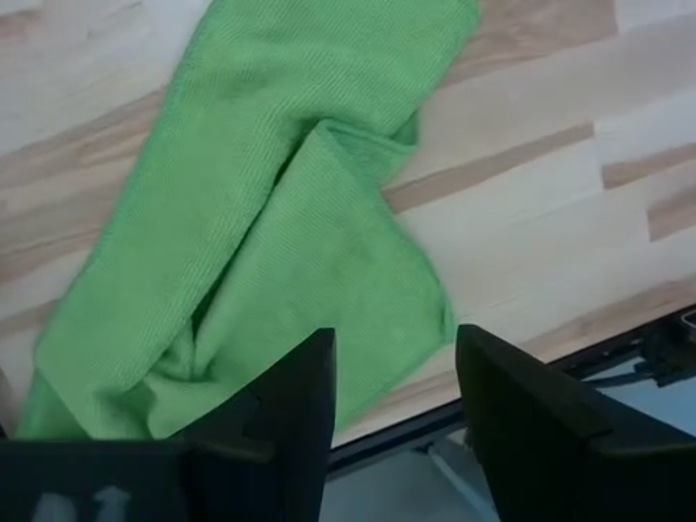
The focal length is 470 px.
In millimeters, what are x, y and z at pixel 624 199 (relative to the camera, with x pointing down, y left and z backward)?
(-39, -175, -294)

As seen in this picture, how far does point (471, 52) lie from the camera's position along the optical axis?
260 mm

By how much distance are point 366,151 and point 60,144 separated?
153 mm

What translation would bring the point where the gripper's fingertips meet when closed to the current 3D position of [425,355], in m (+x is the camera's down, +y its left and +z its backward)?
(0.038, -0.037, -0.178)

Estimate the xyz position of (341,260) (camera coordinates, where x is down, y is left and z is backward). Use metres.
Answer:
(0.000, 0.004, -0.260)

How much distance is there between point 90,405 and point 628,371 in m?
0.321

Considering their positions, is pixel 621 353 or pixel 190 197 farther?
pixel 621 353

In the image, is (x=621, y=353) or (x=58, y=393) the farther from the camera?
(x=621, y=353)

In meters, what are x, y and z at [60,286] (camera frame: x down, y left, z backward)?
(0.013, 0.152, -0.247)

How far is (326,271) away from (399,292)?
0.148ft

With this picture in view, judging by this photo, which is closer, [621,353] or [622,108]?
[622,108]

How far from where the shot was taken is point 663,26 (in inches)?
10.89

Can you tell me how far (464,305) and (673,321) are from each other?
14.7 centimetres

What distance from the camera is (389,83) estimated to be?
0.237 m

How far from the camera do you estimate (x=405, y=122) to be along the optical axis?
25.1cm

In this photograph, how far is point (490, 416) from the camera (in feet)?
0.278

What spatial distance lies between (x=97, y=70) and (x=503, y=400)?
24.3 centimetres

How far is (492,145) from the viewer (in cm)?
27.3

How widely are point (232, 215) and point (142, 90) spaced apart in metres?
0.082

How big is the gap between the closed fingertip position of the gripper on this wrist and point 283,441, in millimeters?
54

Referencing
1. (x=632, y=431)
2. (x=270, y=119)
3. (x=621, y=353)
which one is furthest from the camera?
(x=621, y=353)

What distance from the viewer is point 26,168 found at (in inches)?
9.18

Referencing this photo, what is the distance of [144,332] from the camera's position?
22.5 centimetres

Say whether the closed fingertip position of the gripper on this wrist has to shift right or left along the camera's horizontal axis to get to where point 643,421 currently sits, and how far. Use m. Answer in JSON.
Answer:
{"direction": "right", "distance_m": 0.028}

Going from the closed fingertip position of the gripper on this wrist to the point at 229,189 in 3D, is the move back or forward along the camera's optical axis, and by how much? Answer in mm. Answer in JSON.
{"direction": "forward", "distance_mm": 110}

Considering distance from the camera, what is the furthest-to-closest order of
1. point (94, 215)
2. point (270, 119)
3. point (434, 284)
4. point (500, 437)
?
1. point (434, 284)
2. point (94, 215)
3. point (270, 119)
4. point (500, 437)

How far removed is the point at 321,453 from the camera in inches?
3.31
